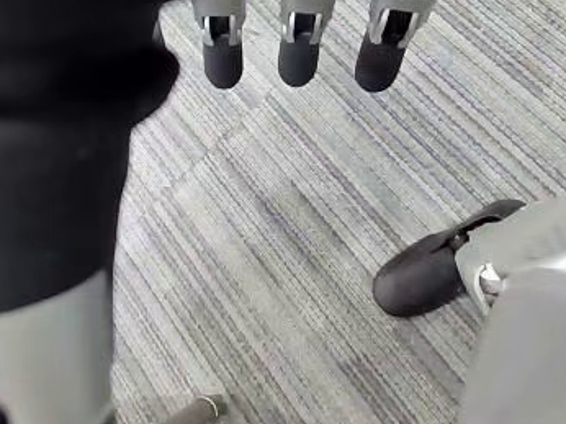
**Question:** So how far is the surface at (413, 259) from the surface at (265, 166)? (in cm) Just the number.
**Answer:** 21.0

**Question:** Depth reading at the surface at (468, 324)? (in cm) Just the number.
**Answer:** 55.3

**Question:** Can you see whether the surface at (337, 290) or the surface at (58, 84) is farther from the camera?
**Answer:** surface at (337, 290)

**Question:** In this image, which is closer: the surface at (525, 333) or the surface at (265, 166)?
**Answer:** surface at (525, 333)

